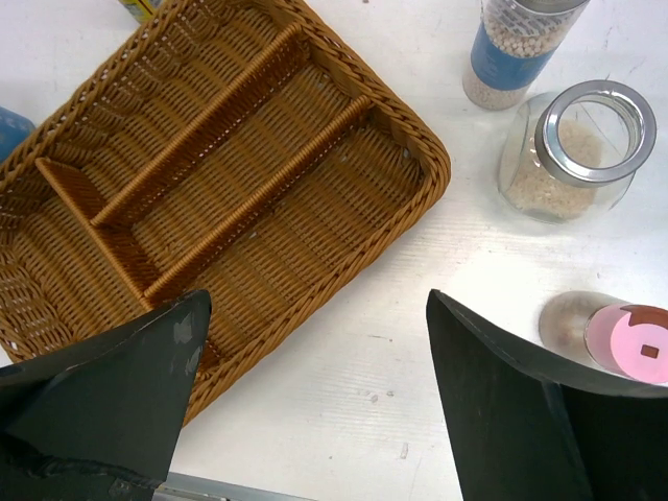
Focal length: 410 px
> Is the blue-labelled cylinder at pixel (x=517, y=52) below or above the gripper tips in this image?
above
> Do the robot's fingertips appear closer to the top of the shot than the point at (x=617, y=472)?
yes
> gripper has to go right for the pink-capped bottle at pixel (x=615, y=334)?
yes
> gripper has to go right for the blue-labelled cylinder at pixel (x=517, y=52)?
yes
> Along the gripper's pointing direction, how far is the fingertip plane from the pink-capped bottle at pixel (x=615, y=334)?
3.9 cm
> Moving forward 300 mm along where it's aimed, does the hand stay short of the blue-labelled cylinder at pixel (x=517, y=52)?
no
